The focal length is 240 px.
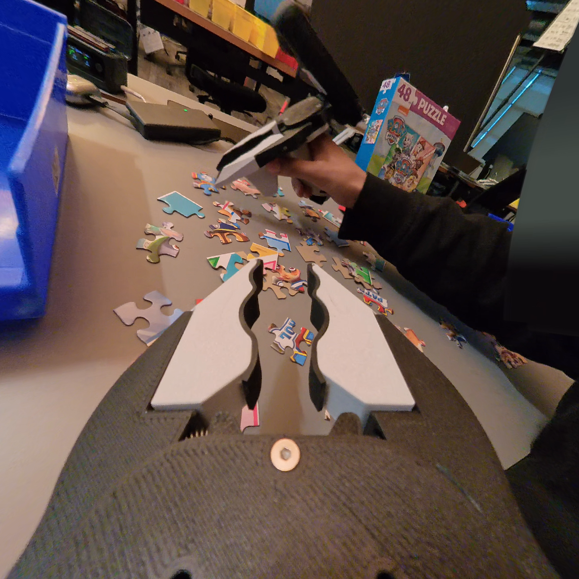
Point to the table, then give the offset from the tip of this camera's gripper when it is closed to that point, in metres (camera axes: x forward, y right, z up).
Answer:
[94, 219], offset (0.067, -0.177, 0.049)

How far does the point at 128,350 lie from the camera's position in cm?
16.2

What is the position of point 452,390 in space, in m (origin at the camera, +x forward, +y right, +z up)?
(0.067, 0.045, -0.028)

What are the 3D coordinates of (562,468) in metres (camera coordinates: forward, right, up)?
(0.215, 0.242, -0.158)

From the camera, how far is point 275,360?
0.205 m

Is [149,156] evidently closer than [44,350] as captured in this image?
No

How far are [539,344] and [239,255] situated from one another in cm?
37.2

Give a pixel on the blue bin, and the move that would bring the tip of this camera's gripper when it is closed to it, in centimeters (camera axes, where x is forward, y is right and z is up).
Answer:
(28, 156), offset (-5.4, -10.6, 3.9)

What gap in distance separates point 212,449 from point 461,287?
1.148 ft

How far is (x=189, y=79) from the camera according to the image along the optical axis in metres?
1.777

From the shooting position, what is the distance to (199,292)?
0.710 feet

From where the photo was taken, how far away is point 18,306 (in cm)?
12.1

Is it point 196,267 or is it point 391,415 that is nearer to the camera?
point 391,415

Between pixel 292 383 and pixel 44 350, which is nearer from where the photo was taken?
pixel 44 350

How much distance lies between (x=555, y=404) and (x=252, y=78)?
6.424ft

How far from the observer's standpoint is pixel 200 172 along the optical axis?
353 millimetres

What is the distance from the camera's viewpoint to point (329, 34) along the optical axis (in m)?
0.369

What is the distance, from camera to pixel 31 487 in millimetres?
110

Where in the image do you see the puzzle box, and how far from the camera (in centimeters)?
(407, 134), 43.1 centimeters

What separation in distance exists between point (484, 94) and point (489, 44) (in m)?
0.082
